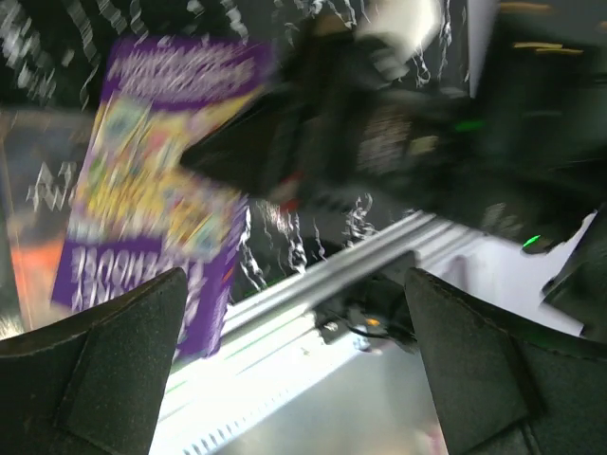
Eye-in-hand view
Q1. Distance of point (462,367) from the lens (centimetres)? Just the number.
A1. 10.2

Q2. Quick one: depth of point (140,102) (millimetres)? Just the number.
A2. 249

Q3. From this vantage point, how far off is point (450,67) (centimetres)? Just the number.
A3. 55.7

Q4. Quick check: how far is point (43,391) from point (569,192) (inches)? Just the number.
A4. 6.7

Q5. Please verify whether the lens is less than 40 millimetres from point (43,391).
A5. No.

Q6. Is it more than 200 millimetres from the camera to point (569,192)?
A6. No.

